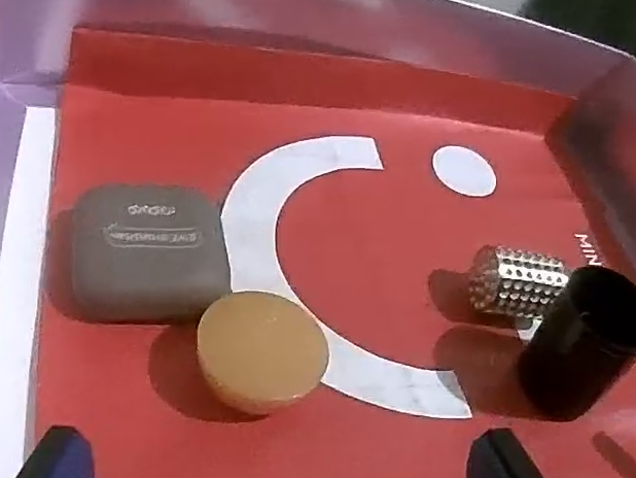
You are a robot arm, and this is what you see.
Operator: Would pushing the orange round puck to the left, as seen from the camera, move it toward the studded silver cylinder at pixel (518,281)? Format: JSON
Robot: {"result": "no"}
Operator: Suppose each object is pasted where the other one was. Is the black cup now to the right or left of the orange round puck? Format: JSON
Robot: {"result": "left"}
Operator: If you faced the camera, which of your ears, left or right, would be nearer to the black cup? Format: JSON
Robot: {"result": "left"}
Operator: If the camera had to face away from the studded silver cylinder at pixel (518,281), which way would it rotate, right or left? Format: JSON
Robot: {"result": "left"}
